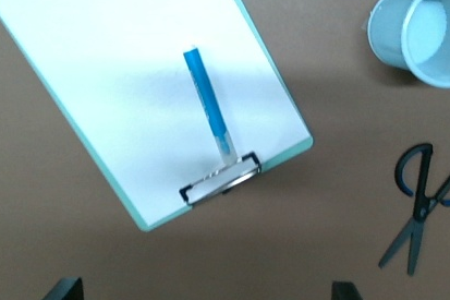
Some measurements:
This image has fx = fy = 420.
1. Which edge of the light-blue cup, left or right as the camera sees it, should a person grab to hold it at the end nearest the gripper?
left
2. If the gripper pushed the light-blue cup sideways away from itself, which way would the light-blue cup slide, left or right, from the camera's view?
right
